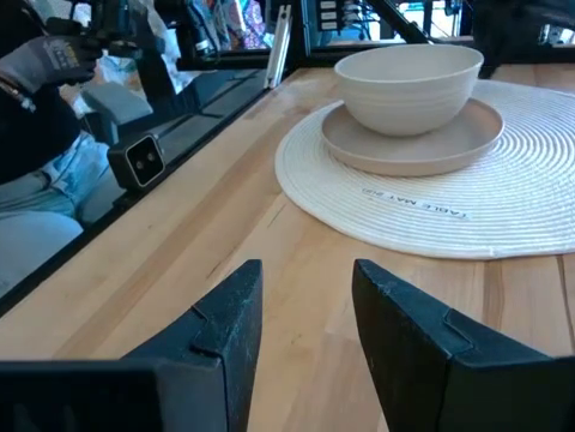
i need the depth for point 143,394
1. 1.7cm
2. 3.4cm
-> 2
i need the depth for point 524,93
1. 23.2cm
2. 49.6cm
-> 2
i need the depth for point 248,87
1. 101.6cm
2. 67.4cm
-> 2
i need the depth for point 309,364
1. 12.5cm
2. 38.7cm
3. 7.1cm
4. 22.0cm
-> 4
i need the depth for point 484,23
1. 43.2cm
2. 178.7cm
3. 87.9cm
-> 1
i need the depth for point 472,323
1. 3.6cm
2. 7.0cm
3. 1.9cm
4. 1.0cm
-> 2
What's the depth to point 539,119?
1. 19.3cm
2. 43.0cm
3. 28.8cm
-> 2
